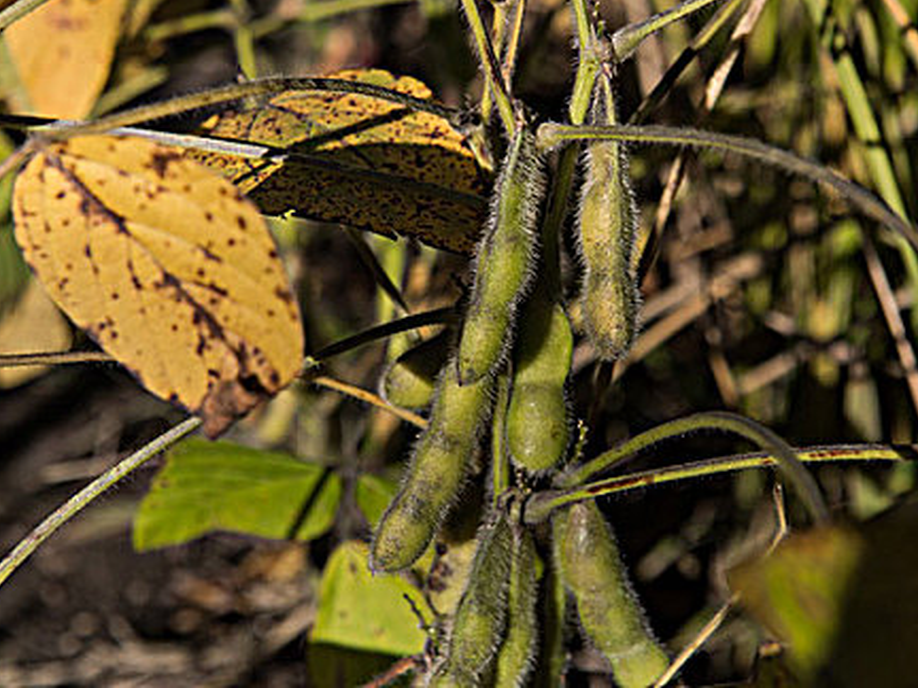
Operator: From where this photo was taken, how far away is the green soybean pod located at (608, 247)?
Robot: ~30.4 centimeters
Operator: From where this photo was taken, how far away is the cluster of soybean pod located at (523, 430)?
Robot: ~30.9 centimeters
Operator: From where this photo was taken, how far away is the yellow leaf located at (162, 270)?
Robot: ~26.9 centimeters
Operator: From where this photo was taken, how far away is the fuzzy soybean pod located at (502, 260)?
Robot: ~29.0 centimeters
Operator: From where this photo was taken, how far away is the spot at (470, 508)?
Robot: ~34.6 centimeters
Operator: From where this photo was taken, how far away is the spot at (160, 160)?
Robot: ~26.8 centimeters
